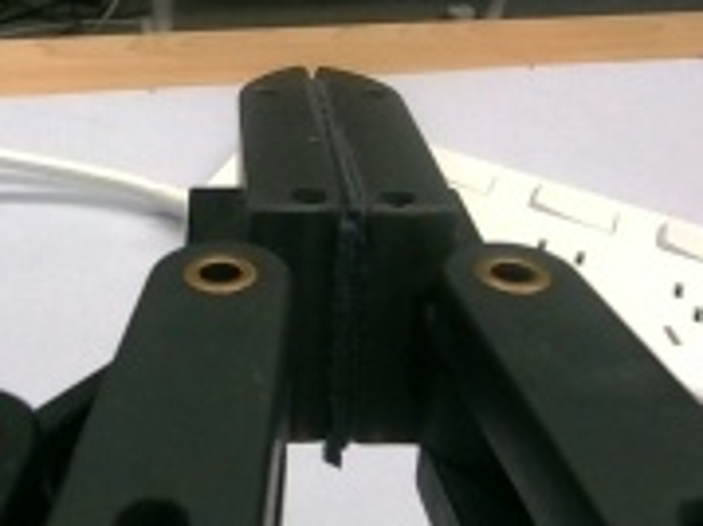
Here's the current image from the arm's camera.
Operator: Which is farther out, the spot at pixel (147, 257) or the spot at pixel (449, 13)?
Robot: the spot at pixel (449, 13)
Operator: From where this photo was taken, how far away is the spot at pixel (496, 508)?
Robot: 7.9 cm
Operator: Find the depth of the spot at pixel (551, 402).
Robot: 6.5 cm
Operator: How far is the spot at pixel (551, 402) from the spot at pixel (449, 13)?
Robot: 221.6 cm
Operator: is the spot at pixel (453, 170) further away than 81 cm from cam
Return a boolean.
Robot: false
